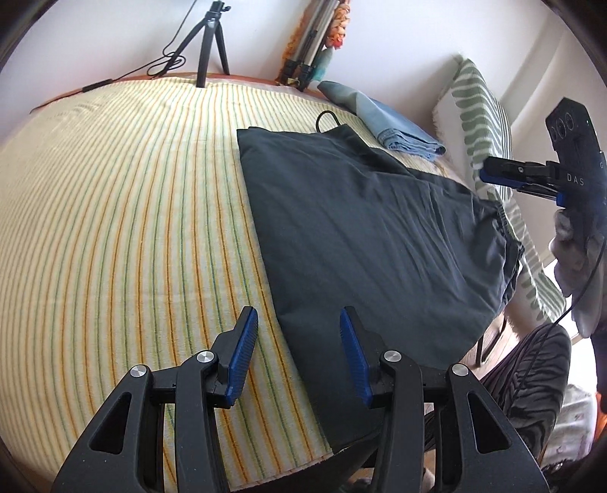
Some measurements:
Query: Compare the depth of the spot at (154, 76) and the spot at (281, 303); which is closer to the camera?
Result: the spot at (281, 303)
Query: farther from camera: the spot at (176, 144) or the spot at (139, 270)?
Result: the spot at (176, 144)
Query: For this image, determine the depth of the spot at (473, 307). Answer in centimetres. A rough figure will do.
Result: 18 centimetres
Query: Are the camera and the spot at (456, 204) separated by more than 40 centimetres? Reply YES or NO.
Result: NO
